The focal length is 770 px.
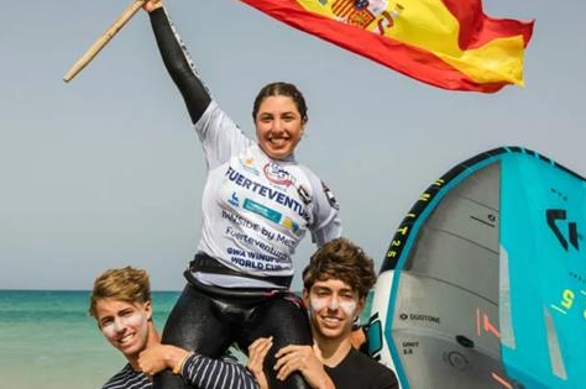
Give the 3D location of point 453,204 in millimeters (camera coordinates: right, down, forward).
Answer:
(905, 55, 4374)

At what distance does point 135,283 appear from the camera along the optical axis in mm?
2741

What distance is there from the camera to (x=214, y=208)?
315 centimetres

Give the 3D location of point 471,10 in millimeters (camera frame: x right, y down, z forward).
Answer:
(1085, -1119, 4662)

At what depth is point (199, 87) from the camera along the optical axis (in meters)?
3.27

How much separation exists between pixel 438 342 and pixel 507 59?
1.82m

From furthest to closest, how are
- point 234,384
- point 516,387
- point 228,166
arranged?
1. point 516,387
2. point 228,166
3. point 234,384

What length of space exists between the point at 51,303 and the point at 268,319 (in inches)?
1760

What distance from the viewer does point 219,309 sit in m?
3.02

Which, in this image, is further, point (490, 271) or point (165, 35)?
point (490, 271)

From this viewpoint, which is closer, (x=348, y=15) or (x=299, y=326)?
(x=299, y=326)

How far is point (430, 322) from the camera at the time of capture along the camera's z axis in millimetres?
3876

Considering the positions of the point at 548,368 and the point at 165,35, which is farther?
the point at 548,368

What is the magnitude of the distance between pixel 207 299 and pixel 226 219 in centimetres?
33

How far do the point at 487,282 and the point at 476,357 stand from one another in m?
0.50

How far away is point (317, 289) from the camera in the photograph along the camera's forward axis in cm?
287

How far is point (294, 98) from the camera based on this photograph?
10.3ft

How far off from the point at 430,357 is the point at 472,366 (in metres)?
0.31

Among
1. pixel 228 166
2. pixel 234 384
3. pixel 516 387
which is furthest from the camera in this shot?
pixel 516 387

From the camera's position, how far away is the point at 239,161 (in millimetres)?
3138

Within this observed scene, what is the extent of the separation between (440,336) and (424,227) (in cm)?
60

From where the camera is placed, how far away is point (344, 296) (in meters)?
2.86

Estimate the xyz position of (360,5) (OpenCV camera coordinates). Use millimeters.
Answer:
(382, -1072, 4353)
